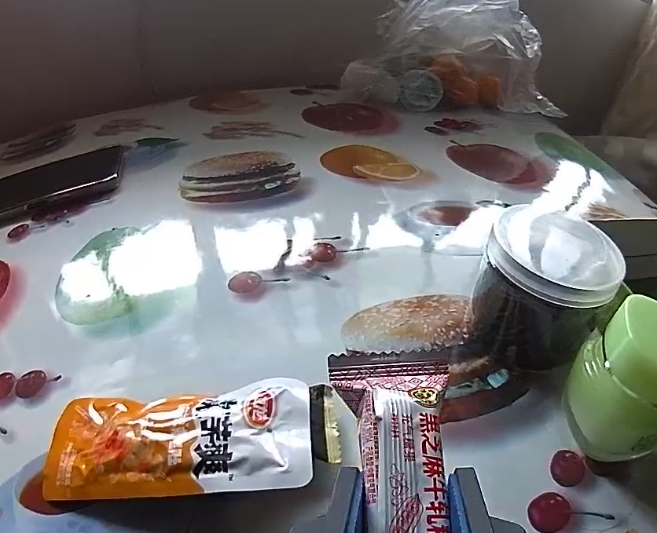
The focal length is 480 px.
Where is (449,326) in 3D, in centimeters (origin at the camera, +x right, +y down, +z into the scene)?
(6.4, 3.2, 24.9)

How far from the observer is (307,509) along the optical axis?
16.8 cm

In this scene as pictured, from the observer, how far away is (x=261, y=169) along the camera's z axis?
1.249 ft

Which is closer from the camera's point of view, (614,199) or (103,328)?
(103,328)

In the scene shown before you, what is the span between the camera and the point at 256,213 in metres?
0.33

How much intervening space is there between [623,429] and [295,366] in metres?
0.15

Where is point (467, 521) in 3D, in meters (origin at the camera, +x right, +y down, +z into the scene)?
(0.028, 0.052, 0.085)

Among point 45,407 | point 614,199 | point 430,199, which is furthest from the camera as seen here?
point 614,199

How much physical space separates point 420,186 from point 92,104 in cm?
41.4

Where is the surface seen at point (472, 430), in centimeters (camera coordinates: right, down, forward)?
(6.4, 7.2, 19.8)

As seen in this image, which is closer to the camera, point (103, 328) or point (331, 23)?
point (103, 328)

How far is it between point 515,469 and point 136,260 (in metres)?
0.24

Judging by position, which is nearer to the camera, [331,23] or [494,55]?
[494,55]

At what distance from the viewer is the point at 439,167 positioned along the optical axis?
39.8 cm

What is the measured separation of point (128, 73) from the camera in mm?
518

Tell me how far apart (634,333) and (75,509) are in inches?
9.37

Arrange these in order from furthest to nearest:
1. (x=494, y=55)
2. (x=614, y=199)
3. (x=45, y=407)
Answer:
(x=494, y=55), (x=614, y=199), (x=45, y=407)

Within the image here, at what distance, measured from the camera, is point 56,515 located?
0.16 m

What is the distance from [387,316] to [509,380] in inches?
2.83

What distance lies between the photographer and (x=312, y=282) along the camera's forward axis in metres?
0.27

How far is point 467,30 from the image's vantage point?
45.1 cm

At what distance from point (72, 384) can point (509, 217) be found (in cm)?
23.2

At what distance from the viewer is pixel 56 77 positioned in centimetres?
48.4
